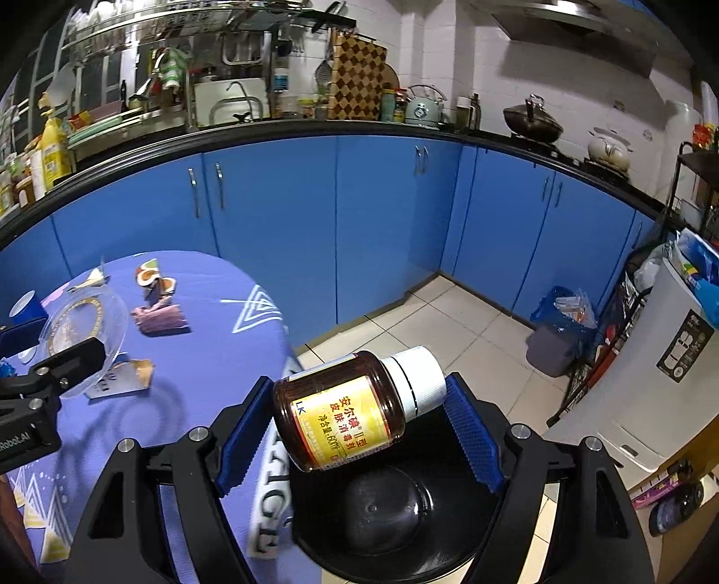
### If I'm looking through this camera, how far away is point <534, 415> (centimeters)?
78.9 cm or so.

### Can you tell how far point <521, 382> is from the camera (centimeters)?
Somewhere near 91.1 cm.

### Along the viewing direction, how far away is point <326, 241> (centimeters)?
Approximately 82.0 cm.

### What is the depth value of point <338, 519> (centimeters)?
Around 33.5 cm.

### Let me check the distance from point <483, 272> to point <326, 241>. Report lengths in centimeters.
Estimated: 83.2 cm.

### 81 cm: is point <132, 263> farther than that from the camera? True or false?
false

